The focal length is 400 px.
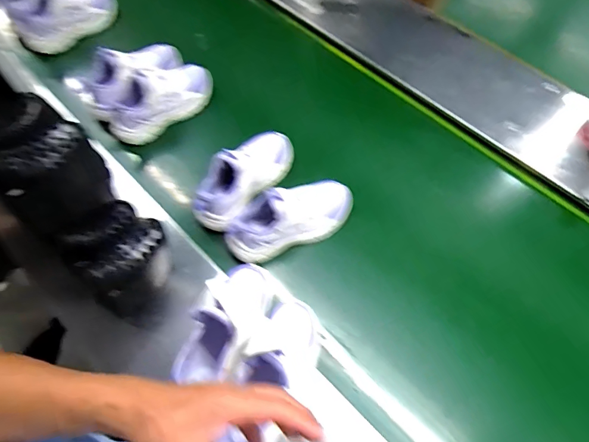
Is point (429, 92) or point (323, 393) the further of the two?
point (429, 92)

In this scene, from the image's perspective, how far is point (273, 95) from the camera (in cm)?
124.8

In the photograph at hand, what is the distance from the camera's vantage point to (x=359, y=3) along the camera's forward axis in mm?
1015

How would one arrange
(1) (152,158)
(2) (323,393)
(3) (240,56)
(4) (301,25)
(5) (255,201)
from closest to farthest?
(2) (323,393) → (5) (255,201) → (1) (152,158) → (4) (301,25) → (3) (240,56)

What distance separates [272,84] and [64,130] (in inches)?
30.10

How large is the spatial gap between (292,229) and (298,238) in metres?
0.035

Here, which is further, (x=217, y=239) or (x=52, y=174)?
(x=217, y=239)

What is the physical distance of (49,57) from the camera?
944mm

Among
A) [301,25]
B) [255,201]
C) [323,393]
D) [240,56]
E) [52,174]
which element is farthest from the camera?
[240,56]

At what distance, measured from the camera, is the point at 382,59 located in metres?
1.183

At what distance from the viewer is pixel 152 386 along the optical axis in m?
0.339

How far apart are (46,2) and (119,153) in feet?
1.313

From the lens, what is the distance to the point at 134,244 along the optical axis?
556 mm

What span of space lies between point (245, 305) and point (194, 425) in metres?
0.320

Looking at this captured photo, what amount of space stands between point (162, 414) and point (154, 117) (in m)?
0.651

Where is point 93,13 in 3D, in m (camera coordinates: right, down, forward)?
(-0.499, -0.512, 0.988)

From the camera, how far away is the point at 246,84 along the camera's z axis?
1.256 m

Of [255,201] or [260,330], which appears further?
[255,201]

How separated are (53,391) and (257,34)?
3.522 ft

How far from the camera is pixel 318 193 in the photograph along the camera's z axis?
72.9cm

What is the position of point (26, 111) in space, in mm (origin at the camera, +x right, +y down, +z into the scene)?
(-385, -157, 571)

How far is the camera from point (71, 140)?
55.1 cm

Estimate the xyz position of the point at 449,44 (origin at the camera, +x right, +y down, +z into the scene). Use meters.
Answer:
(0.373, -0.424, 0.975)
